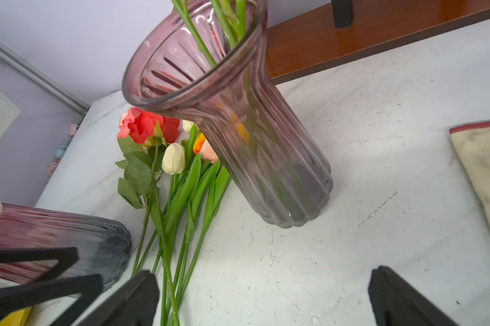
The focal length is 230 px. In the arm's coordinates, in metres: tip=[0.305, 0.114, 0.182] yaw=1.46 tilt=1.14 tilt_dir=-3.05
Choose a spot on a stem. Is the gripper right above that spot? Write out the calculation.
Stem: at (182, 10)
Going straight down, the gripper lands at: (334, 309)
Gap right in the image ≈ -0.035 m
Gap up in the image ≈ 0.147 m
Image right, in the arm's axes = (cos(yaw), sin(yaw)) = (cos(1.46), sin(1.46)) = (0.111, 0.994)
Image up, in the arm's axes = (-sin(yaw), cos(yaw)) = (-0.994, 0.111)
Move = gap right × image right + gap up × image up = -0.035 × (0.111, 0.994) + 0.147 × (-0.994, 0.111) = (-0.150, -0.018) m
New position = tip + move = (0.305, 0.114) + (-0.150, -0.018) = (0.155, 0.096) m
Length of the move = √((-0.150)² + (-0.018)²) = 0.151 m
Lined up (within 0.02 m)? 0.151 ≥ 0.02, so no
